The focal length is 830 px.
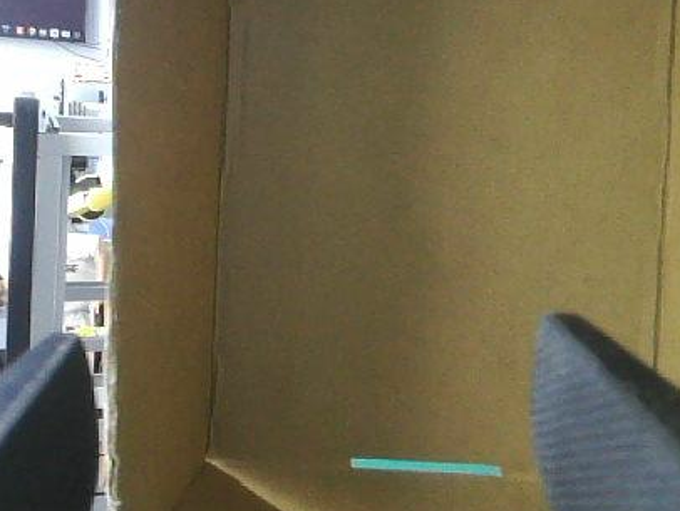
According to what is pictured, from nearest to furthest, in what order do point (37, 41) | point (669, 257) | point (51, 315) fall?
point (669, 257)
point (51, 315)
point (37, 41)

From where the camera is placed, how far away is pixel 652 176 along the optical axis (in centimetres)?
33.5

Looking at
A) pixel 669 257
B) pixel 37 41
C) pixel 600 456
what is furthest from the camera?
pixel 37 41

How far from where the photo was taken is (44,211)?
1.65 m

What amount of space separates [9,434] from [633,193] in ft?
0.96

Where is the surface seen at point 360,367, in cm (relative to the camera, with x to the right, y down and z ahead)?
(0.8, 4.5, 34.2)

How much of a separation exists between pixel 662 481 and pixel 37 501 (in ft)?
0.22

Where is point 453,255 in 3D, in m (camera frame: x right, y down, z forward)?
(0.046, 0.000, 0.339)

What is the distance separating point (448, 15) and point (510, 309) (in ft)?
0.40

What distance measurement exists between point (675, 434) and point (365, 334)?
25.5 centimetres

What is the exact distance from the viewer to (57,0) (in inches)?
183.91

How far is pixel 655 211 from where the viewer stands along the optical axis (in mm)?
341

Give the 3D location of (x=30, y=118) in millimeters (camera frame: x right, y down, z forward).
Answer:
(-609, -270, 1593)

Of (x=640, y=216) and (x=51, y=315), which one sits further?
(x=51, y=315)

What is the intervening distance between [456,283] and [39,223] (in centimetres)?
146.5

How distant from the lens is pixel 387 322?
34.1 centimetres

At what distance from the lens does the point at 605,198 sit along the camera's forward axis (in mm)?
338

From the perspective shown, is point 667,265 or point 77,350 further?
point 667,265

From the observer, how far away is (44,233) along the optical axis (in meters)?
1.66

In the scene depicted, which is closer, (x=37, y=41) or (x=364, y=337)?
(x=364, y=337)

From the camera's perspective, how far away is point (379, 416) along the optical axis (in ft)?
1.13

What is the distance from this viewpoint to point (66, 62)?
4.85m

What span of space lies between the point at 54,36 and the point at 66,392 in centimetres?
507.6
